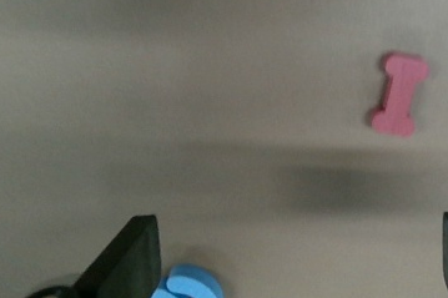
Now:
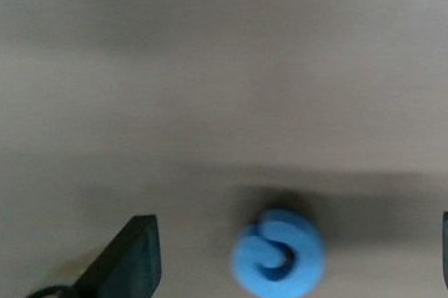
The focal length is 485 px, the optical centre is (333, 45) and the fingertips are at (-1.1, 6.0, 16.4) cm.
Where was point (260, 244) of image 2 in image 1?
[167, 296]
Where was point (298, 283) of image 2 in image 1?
out of view
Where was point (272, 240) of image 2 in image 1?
[177, 292]
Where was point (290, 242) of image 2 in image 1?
[192, 294]
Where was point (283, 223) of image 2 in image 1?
[187, 278]
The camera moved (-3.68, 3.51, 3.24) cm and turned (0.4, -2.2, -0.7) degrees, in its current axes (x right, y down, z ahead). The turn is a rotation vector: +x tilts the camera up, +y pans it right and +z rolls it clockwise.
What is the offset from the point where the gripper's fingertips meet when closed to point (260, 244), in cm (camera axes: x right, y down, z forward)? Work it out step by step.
In image 1: (167, 296)
Lens distortion: small
Corrected for the turn = (167, 296) rotated by (-0.4, 2.2, 0.7) degrees = (184, 295)
Disparity in x = 184 − 260 = -76 px
Pixels from centre = 184 − 333 = -149 px
Depth = (focal length × move right − pixels from centre × move ahead) ÷ disparity = (485 × (-3.68) − (-149) × 3.24) ÷ (-76) = (-1784.8 − (-482.76)) ÷ (-76) = -1302.04 ÷ (-76) = 17.1 cm
Right of the camera = (x − centre x) × depth ÷ focal length = (260 − 333) × 17.1 ÷ 485 = -2.6 cm
Down from the camera = (y − centre y) × depth ÷ focal length = (244 − 45) × 17.1 ÷ 485 = 7.0 cm
Offset = (right, down, depth) − fingertips = (-2.6, 7.0, 17.1) − (-1.1, 6.0, 16.4) = (-1.5, 1.0, 0.7) cm
Between the fingers? maybe
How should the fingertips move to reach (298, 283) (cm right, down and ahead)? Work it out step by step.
In image 1: out of view, so can't triangulate
Depth ≈ 16.9 cm
Right of the camera = (x − centre x) × depth ÷ focal length = (298 − 333) × 16.9 ÷ 485 = -1.2 cm
Down from the camera = (y − centre y) × depth ÷ focal length = (283 − 45) × 16.9 ÷ 485 = 8.3 cm
Offset = (right, down, depth) − fingertips = (-1.2, 8.3, 16.9) − (-1.1, 6.0, 16.4) = (-0.1, 2.3, 0.5) cm
Between the fingers? no
